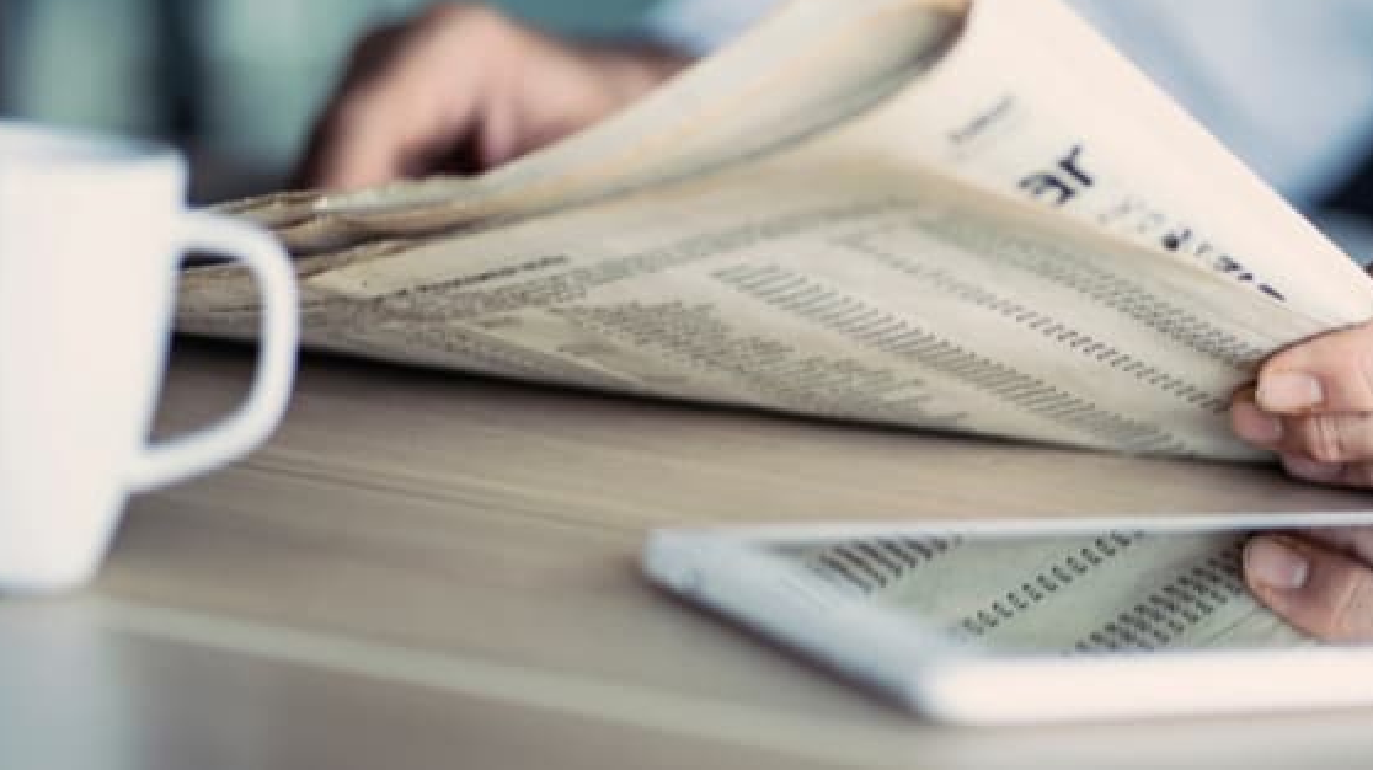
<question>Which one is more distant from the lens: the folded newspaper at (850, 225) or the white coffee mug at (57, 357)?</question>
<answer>the folded newspaper</answer>
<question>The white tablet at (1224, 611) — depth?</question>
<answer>73.6 cm</answer>
